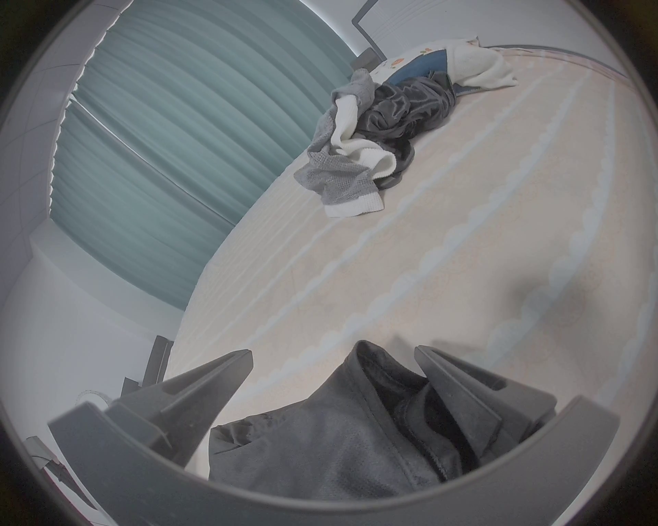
Check whether the distance from the camera to the surface at (322, 144) is below 10 cm.
[A] Yes
[B] No
B
At what distance from the camera does the surface at (329, 153) appear?
[A] 20.4 cm
[B] 57.2 cm
[C] 34.1 cm
[D] 12.2 cm
A
What's the camera's distance to the surface at (306, 125)?
[A] 188.0 cm
[B] 113.0 cm
B
is the surface at (369, 129) behind the surface at (189, 272) depth-wise
[A] Yes
[B] No
B
From this vantage point, how far off is the surface at (231, 270)?
[A] 37.8 cm
[B] 55.0 cm
B
